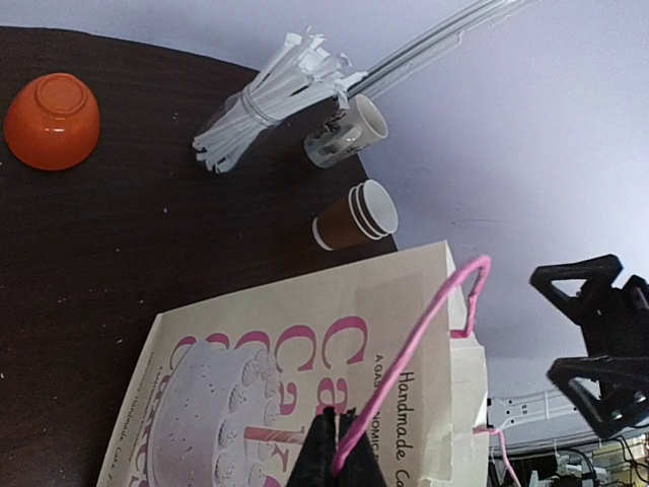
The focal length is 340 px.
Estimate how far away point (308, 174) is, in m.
0.606
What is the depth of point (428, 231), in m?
0.779
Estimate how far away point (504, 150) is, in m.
0.649
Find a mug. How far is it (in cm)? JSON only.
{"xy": [359, 126], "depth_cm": 54.3}
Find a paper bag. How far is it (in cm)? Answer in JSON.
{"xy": [237, 369], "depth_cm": 19.5}
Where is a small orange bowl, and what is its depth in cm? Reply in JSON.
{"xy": [53, 116], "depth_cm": 23.1}
